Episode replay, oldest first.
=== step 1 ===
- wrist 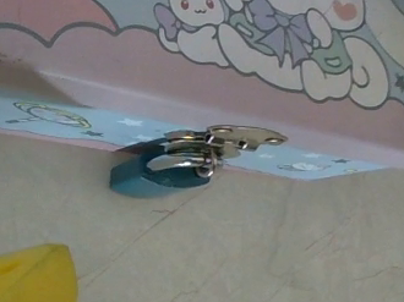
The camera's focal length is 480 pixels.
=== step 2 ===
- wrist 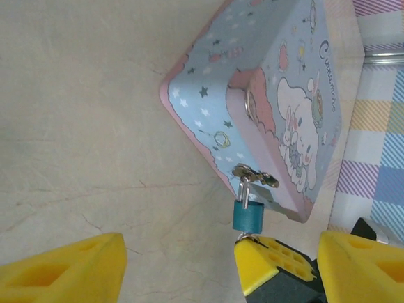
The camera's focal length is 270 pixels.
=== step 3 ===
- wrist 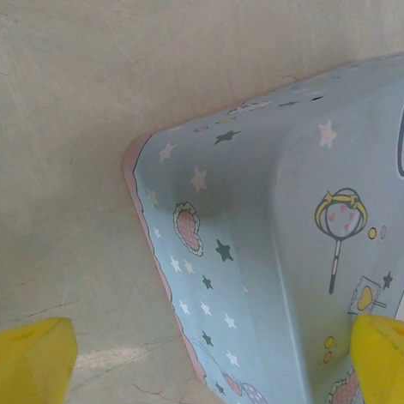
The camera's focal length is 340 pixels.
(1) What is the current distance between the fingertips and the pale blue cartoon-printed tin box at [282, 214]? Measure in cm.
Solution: 4.5
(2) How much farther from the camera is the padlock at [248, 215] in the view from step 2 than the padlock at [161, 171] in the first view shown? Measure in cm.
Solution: 8.0
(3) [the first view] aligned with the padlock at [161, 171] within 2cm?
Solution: No
